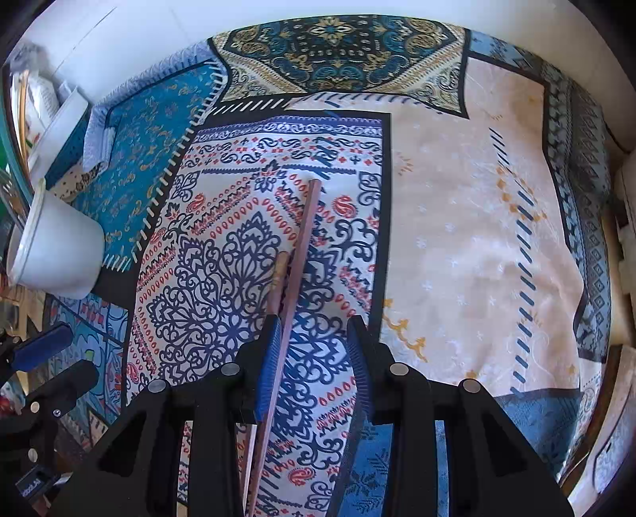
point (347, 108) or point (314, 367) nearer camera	point (314, 367)
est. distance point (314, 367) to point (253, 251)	8 cm
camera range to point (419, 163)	14 cm
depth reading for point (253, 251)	15 cm
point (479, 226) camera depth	13 cm
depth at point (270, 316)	11 cm
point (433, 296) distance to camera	12 cm
